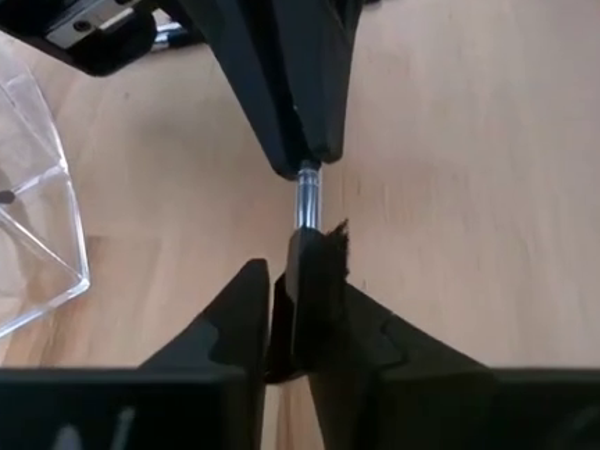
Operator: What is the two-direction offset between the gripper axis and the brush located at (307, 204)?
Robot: 0.5 centimetres to the right; 2.0 centimetres up.
